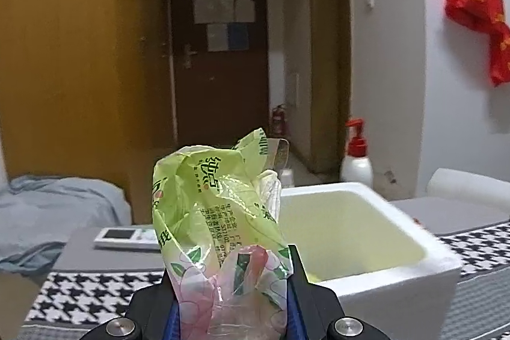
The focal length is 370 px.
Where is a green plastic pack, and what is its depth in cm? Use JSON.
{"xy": [221, 240], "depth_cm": 10.4}
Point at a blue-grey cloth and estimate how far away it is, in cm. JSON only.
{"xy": [24, 229], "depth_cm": 113.2}
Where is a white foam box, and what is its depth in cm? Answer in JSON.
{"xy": [391, 272], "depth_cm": 21.1}
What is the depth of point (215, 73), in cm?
394.1
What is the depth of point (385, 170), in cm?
185.3
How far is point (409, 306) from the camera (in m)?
0.208
